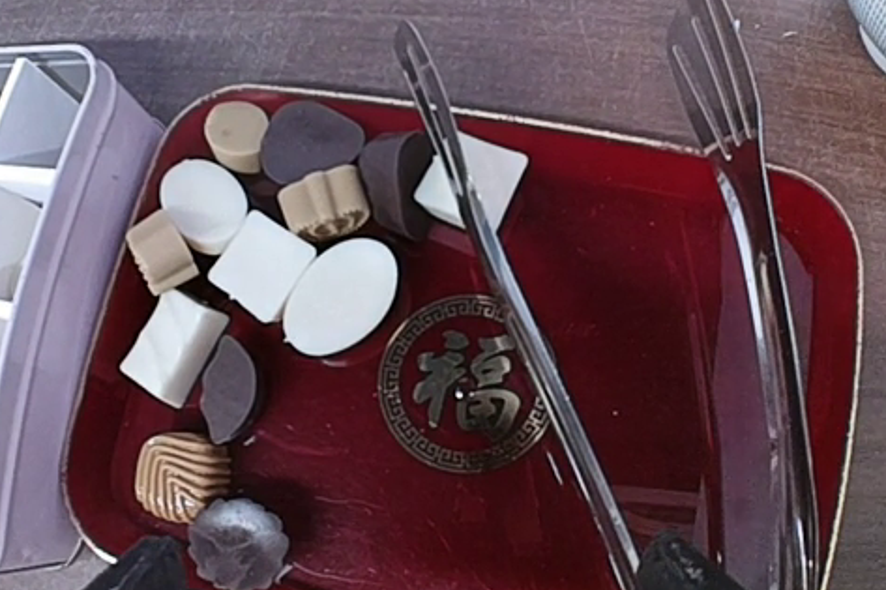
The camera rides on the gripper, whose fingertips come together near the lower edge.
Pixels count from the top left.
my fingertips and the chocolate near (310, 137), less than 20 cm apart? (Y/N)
Y
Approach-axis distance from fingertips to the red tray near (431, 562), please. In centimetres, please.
Approximately 5.7 cm
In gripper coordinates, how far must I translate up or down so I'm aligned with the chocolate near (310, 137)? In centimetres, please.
Up 3.4 cm
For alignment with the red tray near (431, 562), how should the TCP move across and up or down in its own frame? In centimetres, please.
Right 0.8 cm / down 7.2 cm
